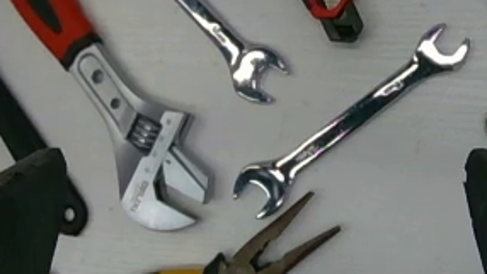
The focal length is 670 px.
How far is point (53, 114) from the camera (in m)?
0.41
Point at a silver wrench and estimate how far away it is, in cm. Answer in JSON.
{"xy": [275, 176], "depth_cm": 36.4}
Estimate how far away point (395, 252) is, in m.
0.34
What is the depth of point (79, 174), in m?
0.40
